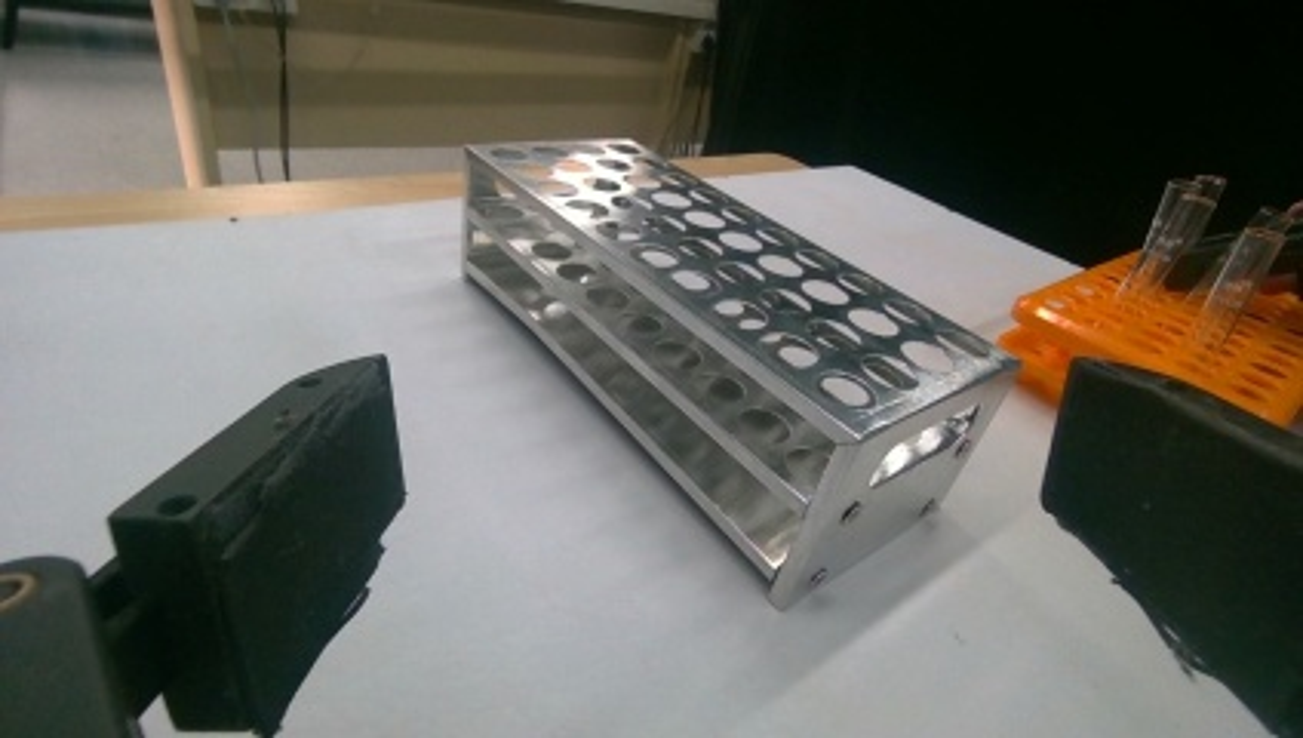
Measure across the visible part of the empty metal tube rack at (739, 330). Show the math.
True span ≈ 25.9 cm
Opposite edges: (462, 235), (938, 505)
Apparent span = √((938 - 462)² + (505 - 235)²) = 547 px
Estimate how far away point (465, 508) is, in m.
0.23
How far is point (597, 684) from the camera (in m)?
0.18
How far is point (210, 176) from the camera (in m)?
1.39
